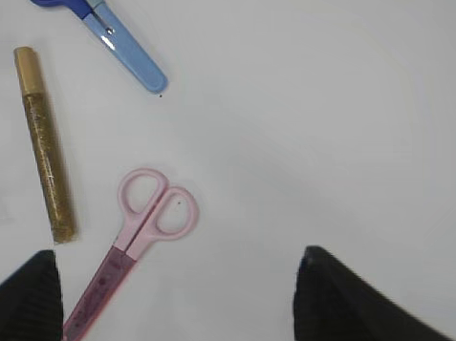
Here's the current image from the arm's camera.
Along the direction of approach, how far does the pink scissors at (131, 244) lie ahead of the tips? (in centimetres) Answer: approx. 15.0 cm
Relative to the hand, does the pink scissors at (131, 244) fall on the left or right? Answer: left
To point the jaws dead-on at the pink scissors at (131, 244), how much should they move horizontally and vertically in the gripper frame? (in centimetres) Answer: 2.5 cm left / 9.6 cm down
